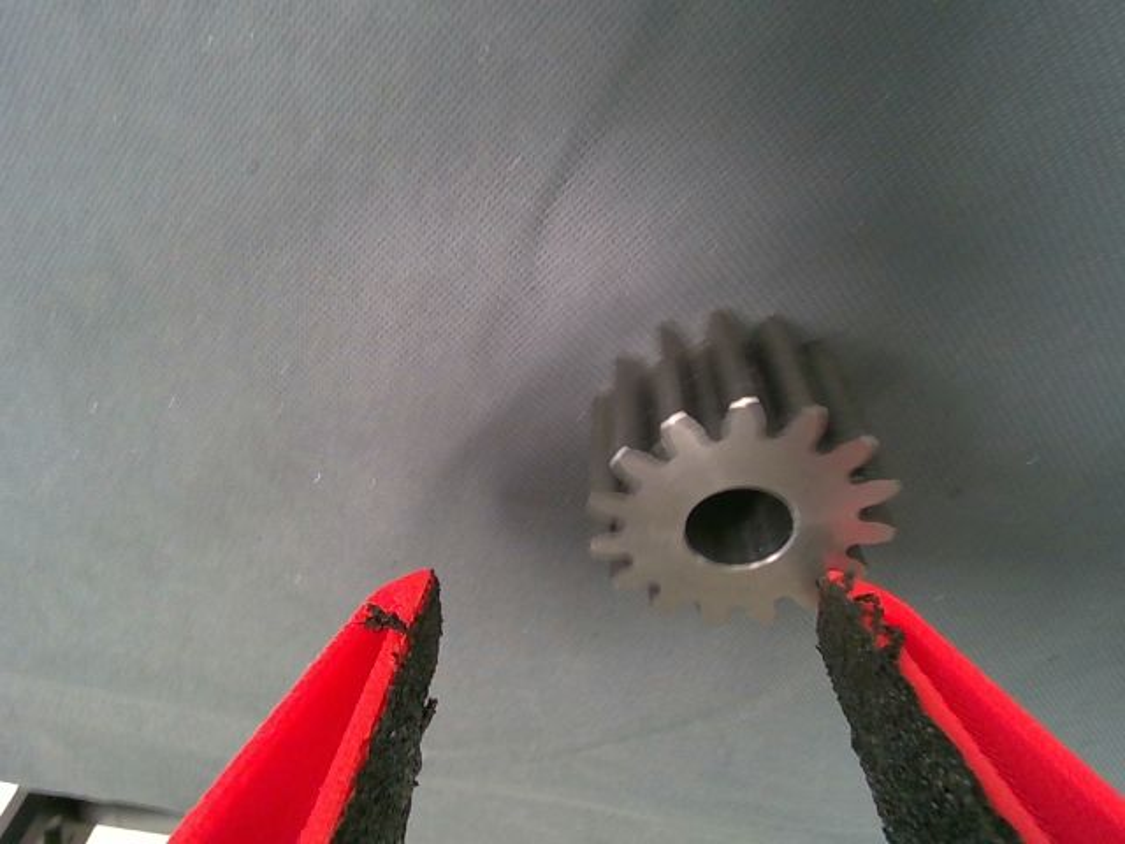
**What distance separates the small dark grey metal gear at (696, 429) from the camera in millimeters? A rough figure will do.**
80

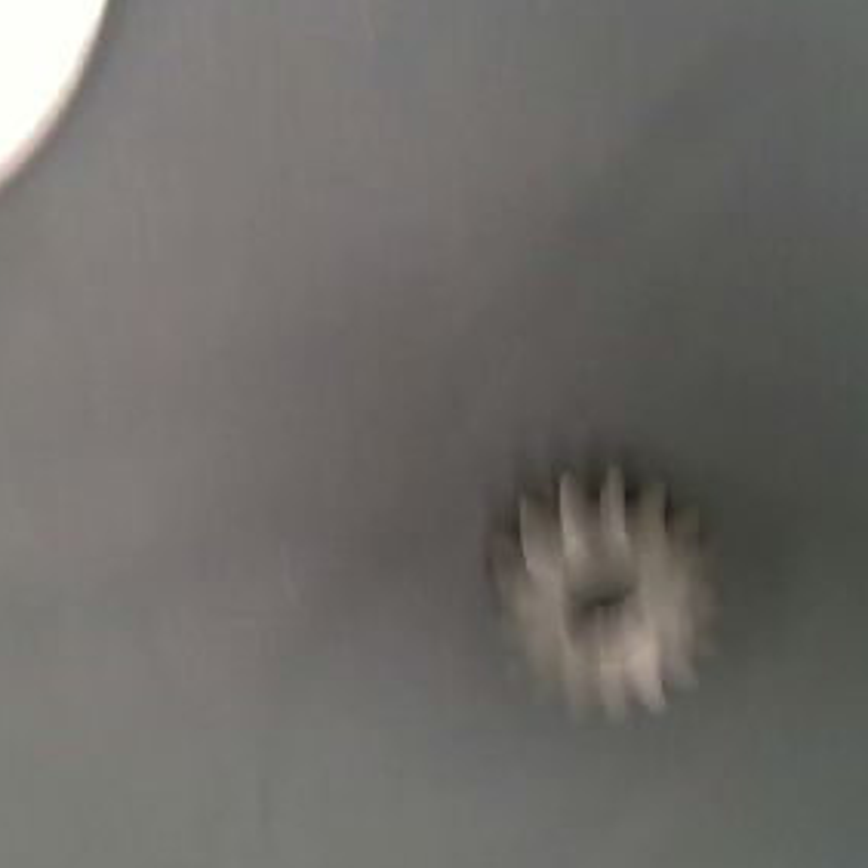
**What distance separates the smaller gear at (598, 564) from the camera in millimeters? A rough figure will do.**
245

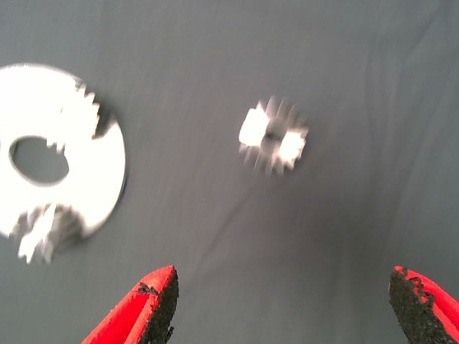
**What distance separates the smaller gear at (273, 132) from the camera in millimeters? A rough figure will do.**
269

